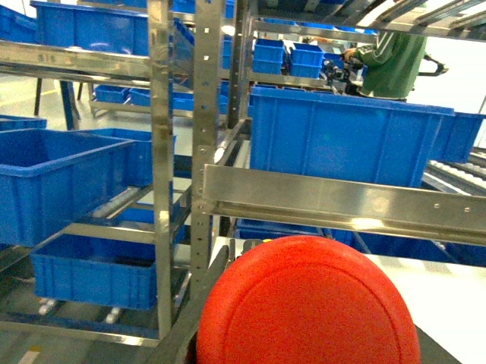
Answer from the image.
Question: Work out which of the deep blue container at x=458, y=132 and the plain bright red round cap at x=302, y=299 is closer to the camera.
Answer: The plain bright red round cap

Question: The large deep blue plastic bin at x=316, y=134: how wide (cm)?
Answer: Around 14.6 cm

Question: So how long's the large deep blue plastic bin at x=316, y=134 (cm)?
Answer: Around 32.3 cm

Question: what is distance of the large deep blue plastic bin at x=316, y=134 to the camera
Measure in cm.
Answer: Around 54.6 cm

